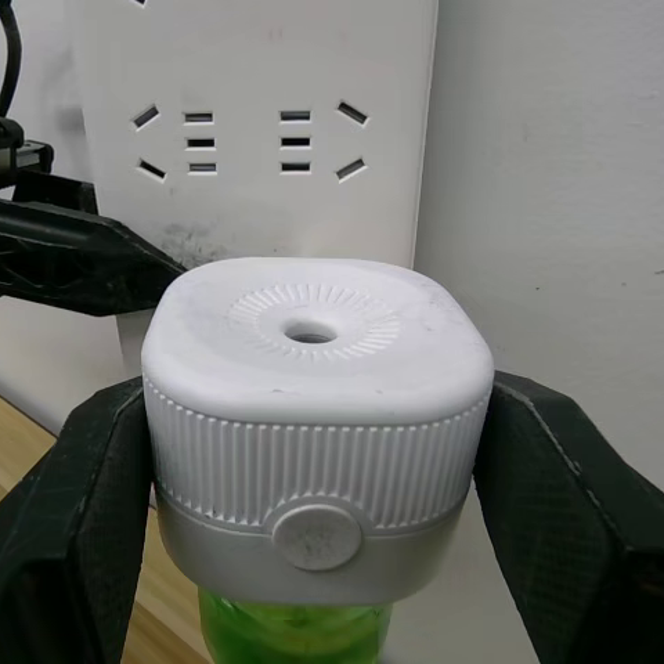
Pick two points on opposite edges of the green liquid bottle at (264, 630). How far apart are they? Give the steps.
Real size ≈ 3.8 cm
Edges: (200, 625), (382, 641)
Apparent size = √((382 - 200)² + (641 - 625)²) = 183 px
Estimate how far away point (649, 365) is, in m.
0.150
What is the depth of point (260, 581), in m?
0.083
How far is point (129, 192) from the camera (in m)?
0.142
